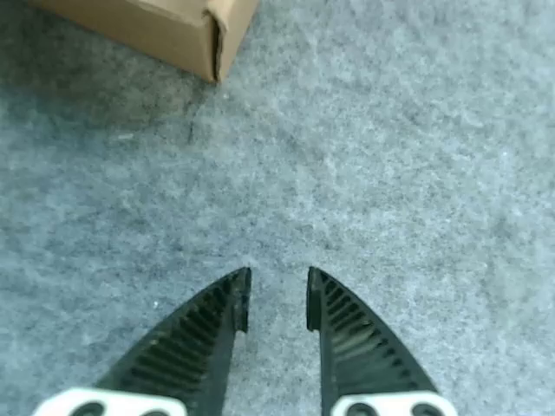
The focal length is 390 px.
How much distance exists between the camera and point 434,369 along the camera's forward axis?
0.456 ft

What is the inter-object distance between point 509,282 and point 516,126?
0.198 ft

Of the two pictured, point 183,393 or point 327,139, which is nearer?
point 183,393

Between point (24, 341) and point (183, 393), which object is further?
point (24, 341)

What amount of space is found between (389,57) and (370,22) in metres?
0.015

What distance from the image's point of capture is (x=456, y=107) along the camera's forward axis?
150 mm

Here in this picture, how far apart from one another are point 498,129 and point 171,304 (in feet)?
0.449

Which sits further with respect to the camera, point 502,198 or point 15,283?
point 502,198

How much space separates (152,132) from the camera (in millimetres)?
133

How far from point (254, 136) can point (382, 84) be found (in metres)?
0.053

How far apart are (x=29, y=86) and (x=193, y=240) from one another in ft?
0.243

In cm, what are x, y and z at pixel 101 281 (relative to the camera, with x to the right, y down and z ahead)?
(-6.0, 2.3, 12.6)

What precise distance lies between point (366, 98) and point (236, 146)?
0.052 m

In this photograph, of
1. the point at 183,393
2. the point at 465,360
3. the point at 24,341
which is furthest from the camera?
the point at 465,360

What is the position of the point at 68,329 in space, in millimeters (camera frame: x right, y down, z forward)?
(-68, 38, 123)

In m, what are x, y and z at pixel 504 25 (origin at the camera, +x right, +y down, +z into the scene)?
(0.087, -0.074, 0.157)

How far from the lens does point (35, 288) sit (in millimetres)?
122

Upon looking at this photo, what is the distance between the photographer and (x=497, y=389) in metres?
0.142

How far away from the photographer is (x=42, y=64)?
0.130 m

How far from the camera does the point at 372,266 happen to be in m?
0.140

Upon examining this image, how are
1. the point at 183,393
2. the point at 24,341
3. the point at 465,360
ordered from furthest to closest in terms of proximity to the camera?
1. the point at 465,360
2. the point at 24,341
3. the point at 183,393

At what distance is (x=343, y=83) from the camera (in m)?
0.144

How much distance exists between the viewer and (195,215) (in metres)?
0.132
